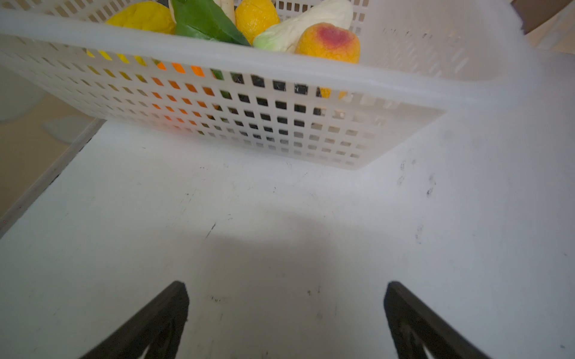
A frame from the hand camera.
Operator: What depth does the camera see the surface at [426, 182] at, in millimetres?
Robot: Approx. 179 millimetres
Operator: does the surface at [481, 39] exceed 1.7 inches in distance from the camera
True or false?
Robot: True
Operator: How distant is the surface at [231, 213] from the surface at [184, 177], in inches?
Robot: Approx. 2 inches
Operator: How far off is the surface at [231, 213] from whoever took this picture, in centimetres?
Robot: Approx. 16 centimetres
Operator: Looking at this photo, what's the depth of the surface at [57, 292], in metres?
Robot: Approx. 0.13 metres
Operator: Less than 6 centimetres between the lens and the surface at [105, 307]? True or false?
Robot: False
